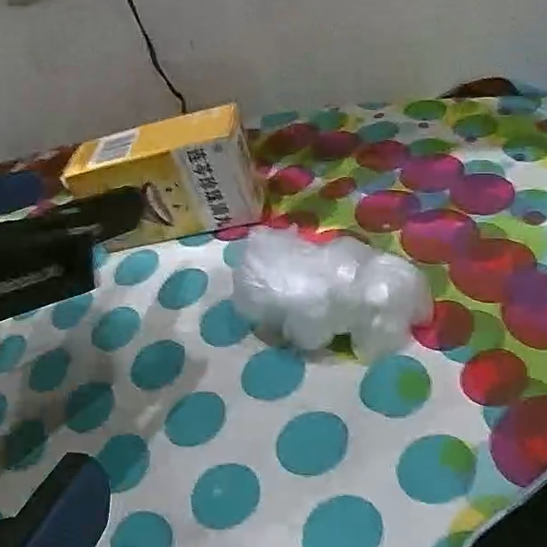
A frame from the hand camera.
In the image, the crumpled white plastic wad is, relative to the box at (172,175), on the right.
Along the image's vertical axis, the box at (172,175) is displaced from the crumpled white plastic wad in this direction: up.
